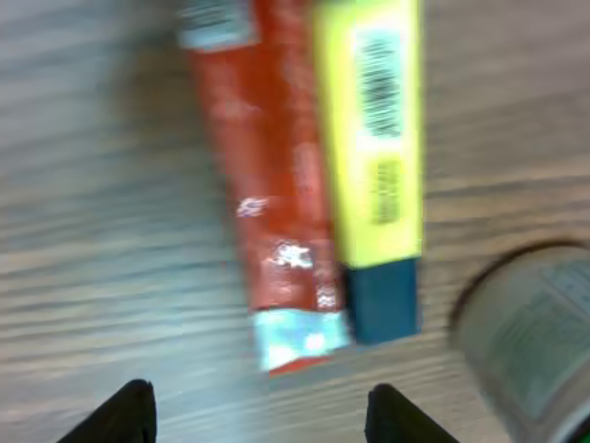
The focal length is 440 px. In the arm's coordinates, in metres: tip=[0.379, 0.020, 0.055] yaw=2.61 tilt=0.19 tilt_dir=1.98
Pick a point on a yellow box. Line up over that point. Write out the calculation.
Yellow box: pixel (379, 136)
Where the gripper would land: (238, 255)
Error right in the image ≈ 0.036 m
Error up in the image ≈ 0.043 m
Image right, in the arm's axes = (cos(yaw), sin(yaw)) = (cos(2.61), sin(2.61)) = (-0.862, 0.507)
Image up, in the arm's axes = (-sin(yaw), cos(yaw)) = (-0.507, -0.862)
Move = error right · image right + error up · image up = 0.036 · (-0.862, 0.507) + 0.043 · (-0.507, -0.862) = (-0.053, -0.019) m
Target = tip + move = (0.379, 0.020) + (-0.053, -0.019) = (0.326, 0.001) m
Length of the move = √((-0.053)² + (-0.019)²) = 0.056 m
Lined up before the move (within 0.02 m)? 0.056 ≥ 0.02, so no
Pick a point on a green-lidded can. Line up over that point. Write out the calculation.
Green-lidded can: pixel (575, 355)
Where the gripper would land: (238, 255)
Error right in the image ≈ 0.090 m
Error up in the image ≈ -0.012 m
Image right, in the arm's axes = (cos(yaw), sin(yaw)) = (cos(2.61), sin(2.61)) = (-0.862, 0.507)
Image up, in the arm's axes = (-sin(yaw), cos(yaw)) = (-0.507, -0.862)
Move = error right · image right + error up · image up = 0.090 · (-0.862, 0.507) + (-0.012) · (-0.507, -0.862) = (-0.071, 0.056) m
Target = tip + move = (0.379, 0.020) + (-0.071, 0.056) = (0.308, 0.076) m
Length of the move = √((-0.071)² + 0.056²) = 0.090 m
Lined up before the move (within 0.02 m)? 0.090 ≥ 0.02, so no
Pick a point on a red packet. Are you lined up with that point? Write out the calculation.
Red packet: pixel (276, 177)
Where the gripper would land: (238, 255)
Error right in the image ≈ 0.010 m
Error up in the image ≈ 0.032 m
Image right, in the arm's axes = (cos(yaw), sin(yaw)) = (cos(2.61), sin(2.61)) = (-0.862, 0.507)
Image up, in the arm's axes = (-sin(yaw), cos(yaw)) = (-0.507, -0.862)
Move = error right · image right + error up · image up = 0.010 · (-0.862, 0.507) + 0.032 · (-0.507, -0.862) = (-0.025, -0.023) m
Target = tip + move = (0.379, 0.020) + (-0.025, -0.023) = (0.354, -0.003) m
Length of the move = √((-0.025)² + (-0.023)²) = 0.034 m
Lined up (within 0.02 m)? 0.034 ≥ 0.02, so no
